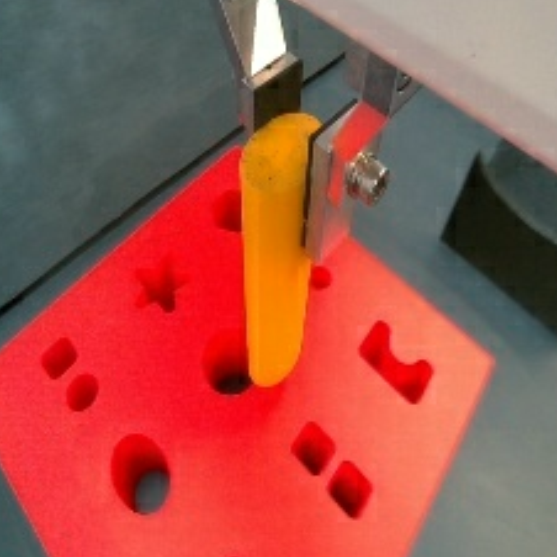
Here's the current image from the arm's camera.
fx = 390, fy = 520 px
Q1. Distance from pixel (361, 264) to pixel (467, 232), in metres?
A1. Best guess: 0.12 metres.

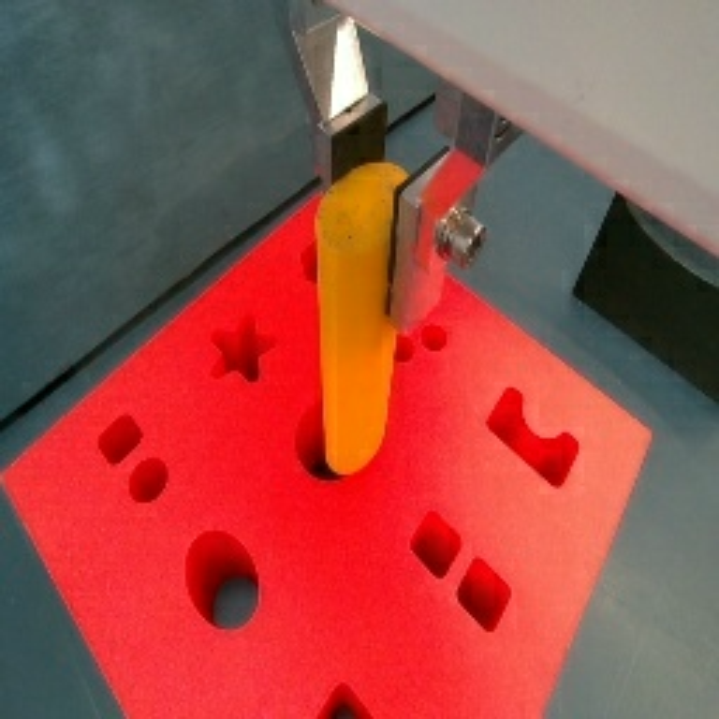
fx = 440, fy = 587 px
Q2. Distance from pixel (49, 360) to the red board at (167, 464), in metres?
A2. Best guess: 0.14 metres.

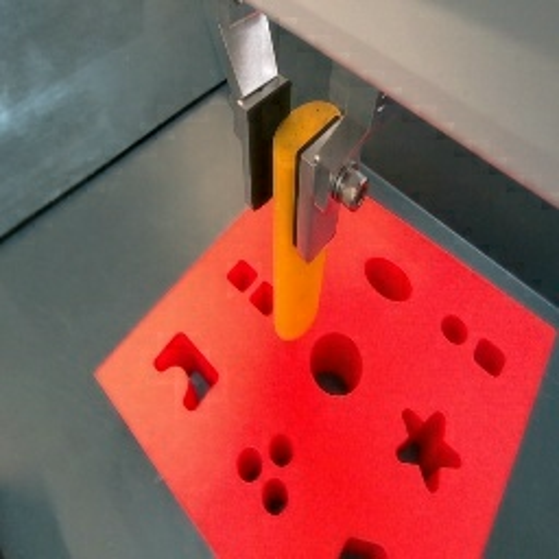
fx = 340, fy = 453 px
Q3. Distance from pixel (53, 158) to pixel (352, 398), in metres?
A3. Best guess: 0.37 metres.

